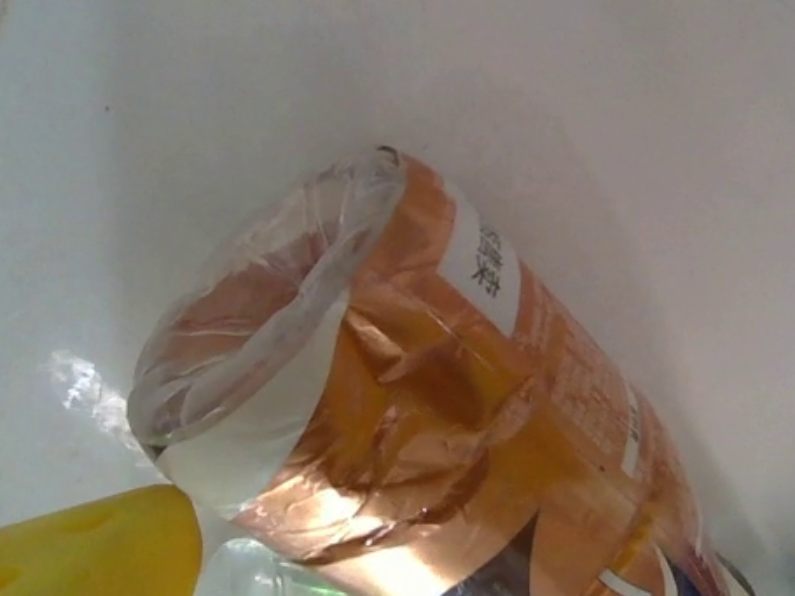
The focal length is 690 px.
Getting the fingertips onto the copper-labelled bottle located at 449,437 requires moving 0.6 centimeters left, 1.7 centimeters up and 0.4 centimeters back.
